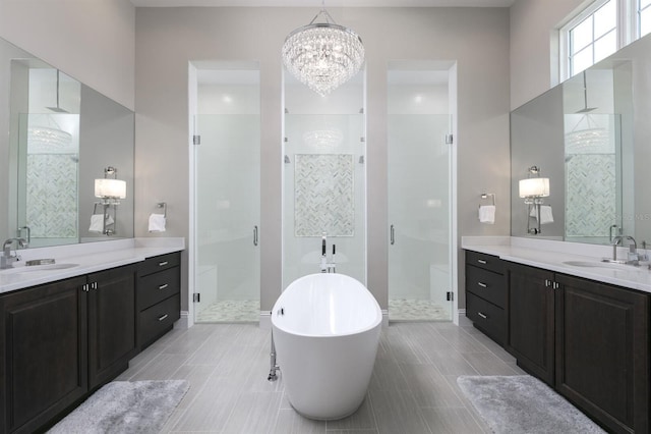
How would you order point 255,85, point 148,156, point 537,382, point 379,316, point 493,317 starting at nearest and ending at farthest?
1. point 379,316
2. point 537,382
3. point 493,317
4. point 148,156
5. point 255,85

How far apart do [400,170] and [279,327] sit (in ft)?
8.39

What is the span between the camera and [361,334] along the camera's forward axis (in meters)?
1.57

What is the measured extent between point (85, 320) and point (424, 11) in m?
4.12

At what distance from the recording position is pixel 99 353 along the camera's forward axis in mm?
2055

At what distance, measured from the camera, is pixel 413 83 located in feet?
14.1

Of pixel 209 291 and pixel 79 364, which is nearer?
pixel 79 364

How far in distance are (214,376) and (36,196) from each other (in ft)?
5.91

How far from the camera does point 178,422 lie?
1794 mm

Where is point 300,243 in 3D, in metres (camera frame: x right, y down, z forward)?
(-0.28, 0.31, 3.54)

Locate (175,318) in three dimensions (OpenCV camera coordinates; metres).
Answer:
(-1.55, 1.05, 3.21)

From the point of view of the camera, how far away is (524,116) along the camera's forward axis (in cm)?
320

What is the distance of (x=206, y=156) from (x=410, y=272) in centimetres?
270

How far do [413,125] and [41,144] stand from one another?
3432 millimetres

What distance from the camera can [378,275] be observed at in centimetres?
338

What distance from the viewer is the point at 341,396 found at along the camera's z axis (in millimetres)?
1672

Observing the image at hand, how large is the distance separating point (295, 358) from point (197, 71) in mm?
3598

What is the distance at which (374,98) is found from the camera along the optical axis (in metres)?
3.39

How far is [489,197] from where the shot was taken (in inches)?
134

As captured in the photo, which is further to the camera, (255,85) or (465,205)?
(255,85)

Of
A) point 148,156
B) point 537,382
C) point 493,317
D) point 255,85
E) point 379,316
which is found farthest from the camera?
point 255,85

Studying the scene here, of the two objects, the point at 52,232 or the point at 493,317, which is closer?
the point at 52,232

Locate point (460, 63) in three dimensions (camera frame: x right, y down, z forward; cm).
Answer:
(148, -168, 342)
